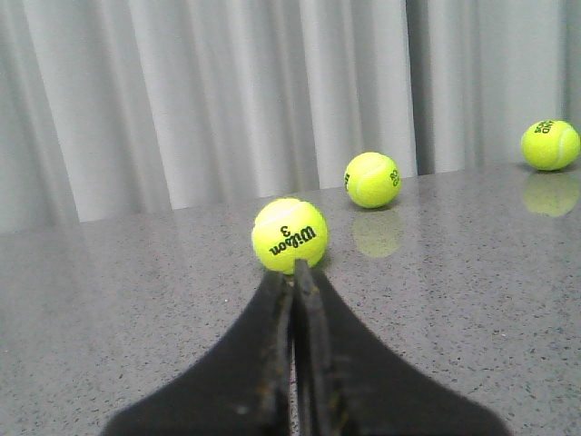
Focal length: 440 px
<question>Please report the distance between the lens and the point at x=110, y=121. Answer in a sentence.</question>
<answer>It's about 66.1 cm away.</answer>
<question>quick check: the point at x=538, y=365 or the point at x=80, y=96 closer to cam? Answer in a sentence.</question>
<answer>That would be the point at x=538, y=365.</answer>
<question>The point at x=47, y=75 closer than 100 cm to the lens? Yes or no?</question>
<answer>Yes.</answer>
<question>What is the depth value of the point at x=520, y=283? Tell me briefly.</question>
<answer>32.9 cm or so.</answer>
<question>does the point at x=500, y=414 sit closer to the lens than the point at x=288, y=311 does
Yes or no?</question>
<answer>No.</answer>
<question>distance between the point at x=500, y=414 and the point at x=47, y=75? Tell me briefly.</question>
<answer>roughly 65.2 cm</answer>
